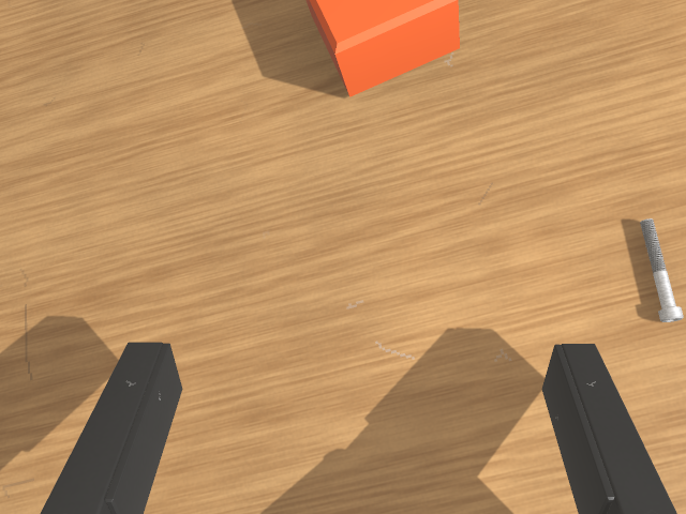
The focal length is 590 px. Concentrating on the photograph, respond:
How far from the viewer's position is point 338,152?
0.157 meters

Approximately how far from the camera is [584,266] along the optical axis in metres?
0.134

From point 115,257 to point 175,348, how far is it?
3.2 cm

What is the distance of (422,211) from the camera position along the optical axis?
0.147m

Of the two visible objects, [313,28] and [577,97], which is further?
[313,28]

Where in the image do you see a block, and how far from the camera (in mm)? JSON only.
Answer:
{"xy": [384, 36], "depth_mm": 144}

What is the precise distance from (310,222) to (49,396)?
0.254 ft

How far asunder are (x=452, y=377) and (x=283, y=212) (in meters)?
0.060

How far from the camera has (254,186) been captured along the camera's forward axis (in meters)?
0.159

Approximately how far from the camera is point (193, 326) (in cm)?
15.0

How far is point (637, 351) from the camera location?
0.126 m

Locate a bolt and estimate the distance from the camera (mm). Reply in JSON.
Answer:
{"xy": [660, 274], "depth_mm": 127}

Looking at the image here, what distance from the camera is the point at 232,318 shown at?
0.488 feet

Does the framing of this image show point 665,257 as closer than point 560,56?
Yes

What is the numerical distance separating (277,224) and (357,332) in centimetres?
3.6

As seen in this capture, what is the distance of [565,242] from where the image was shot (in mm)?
137

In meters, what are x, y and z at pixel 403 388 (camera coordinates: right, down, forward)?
(0.014, 0.030, 0.135)

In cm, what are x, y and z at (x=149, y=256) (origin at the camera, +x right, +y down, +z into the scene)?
(-5.0, 0.0, 15.9)
